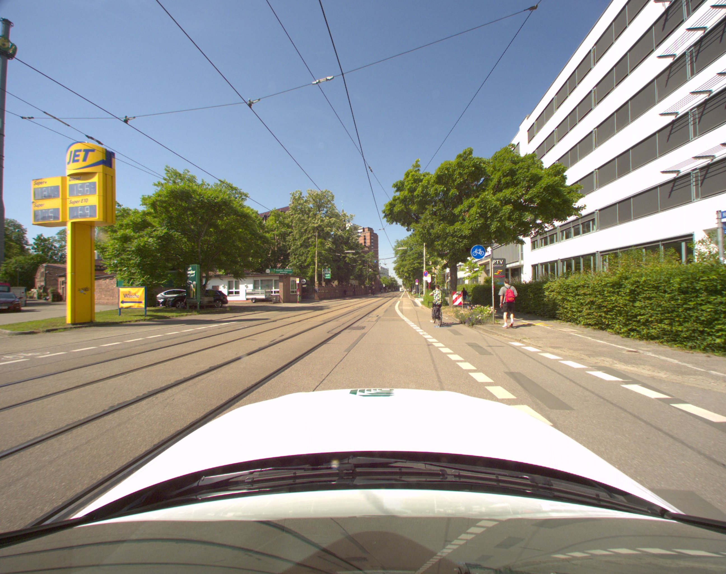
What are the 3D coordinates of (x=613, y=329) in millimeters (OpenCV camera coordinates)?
(7489, 1333, 8276)

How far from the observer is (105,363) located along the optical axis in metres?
5.96

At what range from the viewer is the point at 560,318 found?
439 inches

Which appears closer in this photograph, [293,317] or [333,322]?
[333,322]

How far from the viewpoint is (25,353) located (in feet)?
25.0

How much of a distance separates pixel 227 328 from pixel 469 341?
9.88 m

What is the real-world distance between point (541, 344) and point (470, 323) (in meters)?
4.34

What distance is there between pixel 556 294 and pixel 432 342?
7.30m

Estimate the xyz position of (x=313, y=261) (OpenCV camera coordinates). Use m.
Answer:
(-9.68, -4.20, 48.37)

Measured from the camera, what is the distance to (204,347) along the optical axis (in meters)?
7.63

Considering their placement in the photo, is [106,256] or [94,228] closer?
[94,228]

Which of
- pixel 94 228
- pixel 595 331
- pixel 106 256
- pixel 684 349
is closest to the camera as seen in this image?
pixel 684 349

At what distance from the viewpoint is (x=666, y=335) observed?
6.70m

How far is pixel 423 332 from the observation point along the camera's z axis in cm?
944

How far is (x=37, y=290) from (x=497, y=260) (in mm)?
77198

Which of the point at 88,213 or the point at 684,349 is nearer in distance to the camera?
the point at 684,349

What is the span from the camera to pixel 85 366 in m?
5.86

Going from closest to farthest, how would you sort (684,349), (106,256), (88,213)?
(684,349) → (88,213) → (106,256)

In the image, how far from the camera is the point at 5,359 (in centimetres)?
685

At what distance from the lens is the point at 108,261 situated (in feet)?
55.6

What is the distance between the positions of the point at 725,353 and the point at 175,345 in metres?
13.1

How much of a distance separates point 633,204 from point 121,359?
26.0 m

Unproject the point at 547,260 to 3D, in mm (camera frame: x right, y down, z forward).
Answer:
(18286, -2502, 27718)
